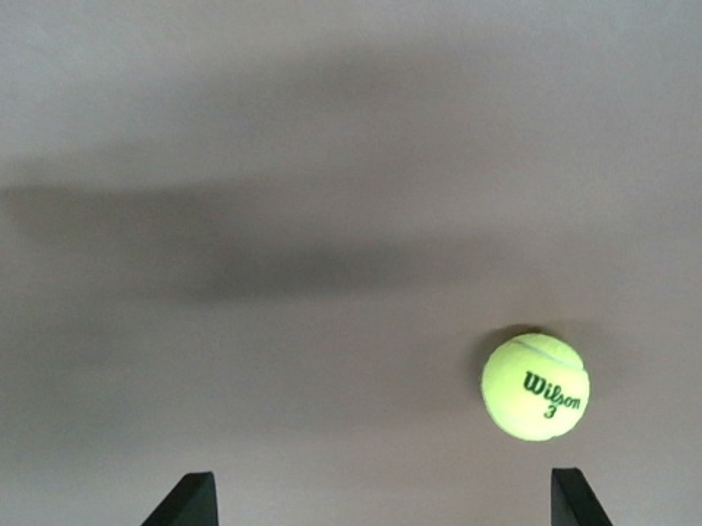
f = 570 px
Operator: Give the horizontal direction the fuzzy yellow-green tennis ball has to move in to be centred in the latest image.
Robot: left
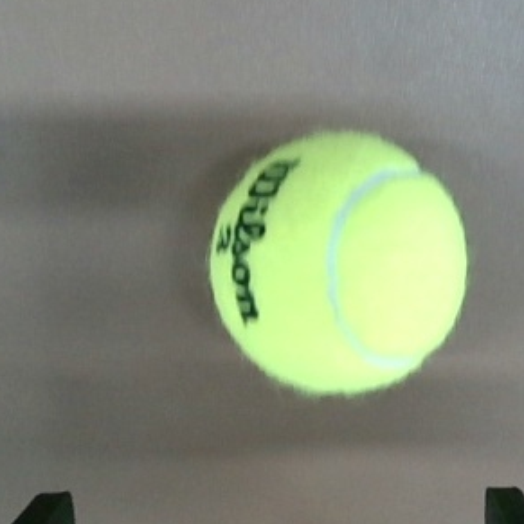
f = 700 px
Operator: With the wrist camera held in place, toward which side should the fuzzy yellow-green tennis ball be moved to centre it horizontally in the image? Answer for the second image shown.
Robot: left
